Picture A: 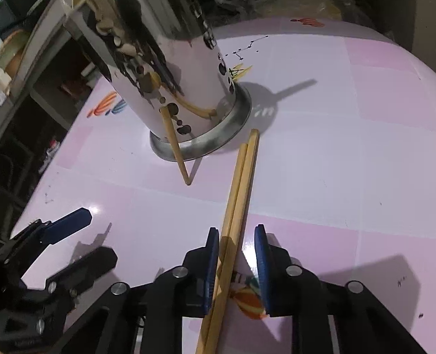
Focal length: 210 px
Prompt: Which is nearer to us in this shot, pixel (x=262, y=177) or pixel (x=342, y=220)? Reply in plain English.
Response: Pixel (x=342, y=220), by the look of it.

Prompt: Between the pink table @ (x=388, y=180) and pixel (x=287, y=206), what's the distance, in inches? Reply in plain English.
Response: It comes to 3.3in.

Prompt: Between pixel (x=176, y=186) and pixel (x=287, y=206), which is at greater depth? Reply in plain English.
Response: My answer is pixel (x=176, y=186).

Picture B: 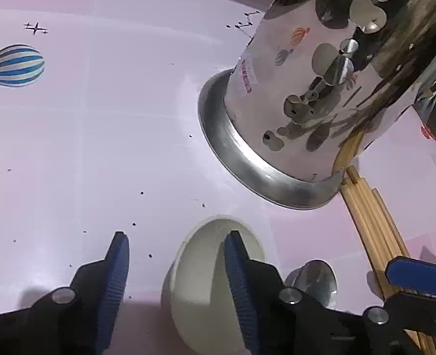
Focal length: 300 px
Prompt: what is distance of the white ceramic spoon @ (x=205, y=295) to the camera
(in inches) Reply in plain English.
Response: 4.1in or so.

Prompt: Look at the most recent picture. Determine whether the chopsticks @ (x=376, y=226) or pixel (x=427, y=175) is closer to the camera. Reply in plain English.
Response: The chopsticks @ (x=376, y=226) is closer.

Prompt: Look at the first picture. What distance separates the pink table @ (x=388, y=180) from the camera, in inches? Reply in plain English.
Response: The depth is 4.5in.

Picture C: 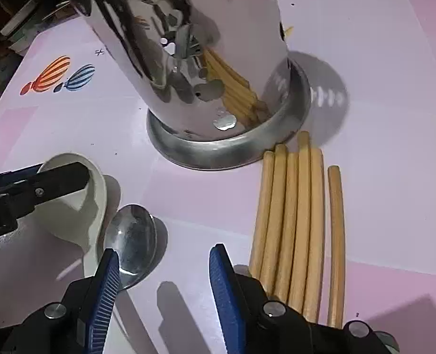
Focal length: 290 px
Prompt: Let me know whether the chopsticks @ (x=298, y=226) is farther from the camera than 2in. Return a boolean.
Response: true

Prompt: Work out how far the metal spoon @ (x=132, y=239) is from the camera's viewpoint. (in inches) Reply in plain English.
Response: It's about 6.1in away.

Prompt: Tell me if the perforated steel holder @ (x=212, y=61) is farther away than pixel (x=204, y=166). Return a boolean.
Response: false

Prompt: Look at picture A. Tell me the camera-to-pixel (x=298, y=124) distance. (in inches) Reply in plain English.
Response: The camera is 6.7in from pixel (x=298, y=124).

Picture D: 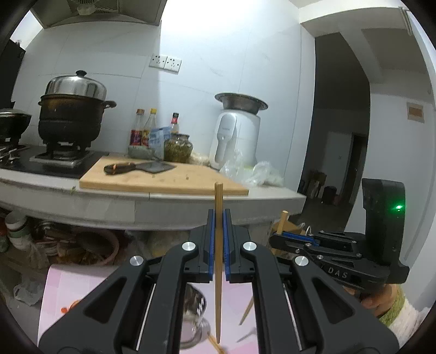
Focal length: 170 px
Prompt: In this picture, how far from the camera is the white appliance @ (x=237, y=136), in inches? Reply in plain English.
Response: That's 30.0in.

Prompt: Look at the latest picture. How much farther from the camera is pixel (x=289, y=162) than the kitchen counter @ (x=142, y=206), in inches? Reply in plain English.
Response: Pixel (x=289, y=162) is farther by 41.3in.

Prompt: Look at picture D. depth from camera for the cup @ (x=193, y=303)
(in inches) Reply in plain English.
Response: Maybe 10.5in.

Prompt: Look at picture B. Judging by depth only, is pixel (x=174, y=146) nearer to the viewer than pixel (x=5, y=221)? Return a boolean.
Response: false

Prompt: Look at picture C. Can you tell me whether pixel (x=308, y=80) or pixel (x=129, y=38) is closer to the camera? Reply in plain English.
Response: That would be pixel (x=129, y=38).

